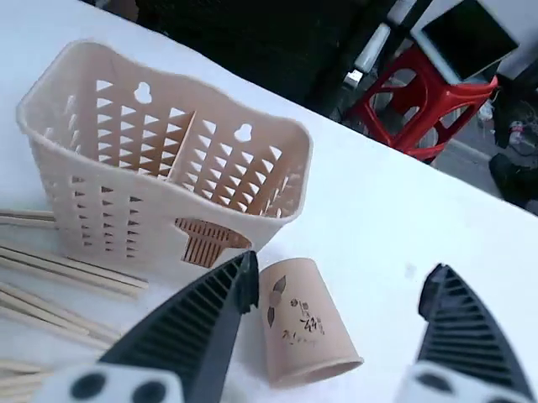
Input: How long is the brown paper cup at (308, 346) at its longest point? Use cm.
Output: 10.3 cm
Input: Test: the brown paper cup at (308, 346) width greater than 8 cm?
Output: no
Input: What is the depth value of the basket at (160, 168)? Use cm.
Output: 32.8 cm
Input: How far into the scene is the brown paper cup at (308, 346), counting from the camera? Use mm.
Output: 262 mm
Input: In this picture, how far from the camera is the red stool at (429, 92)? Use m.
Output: 1.184 m
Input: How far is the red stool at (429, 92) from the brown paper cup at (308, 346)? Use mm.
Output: 1117 mm
